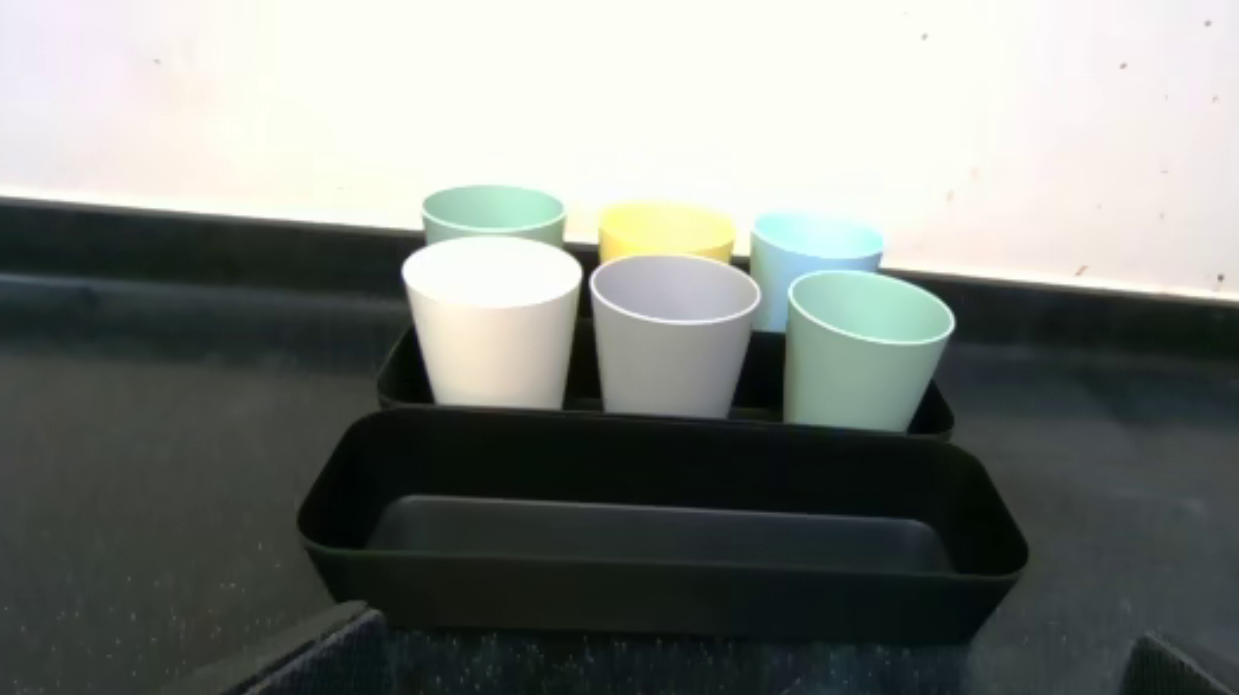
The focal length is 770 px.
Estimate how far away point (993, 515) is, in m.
0.31
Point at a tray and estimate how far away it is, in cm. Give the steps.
Position in the image: (661, 591)
Edges: (300, 513), (1021, 537)
Size in pixels = sqrt((1021 - 300)^2 + (537 - 513)^2) = 721 px
True size ≈ 26.4 cm
Depth = focal length * true size / size in pixels = 770 * 26.4 / 721 = 28.2 cm
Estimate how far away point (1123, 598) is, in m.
0.33
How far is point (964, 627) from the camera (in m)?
0.29
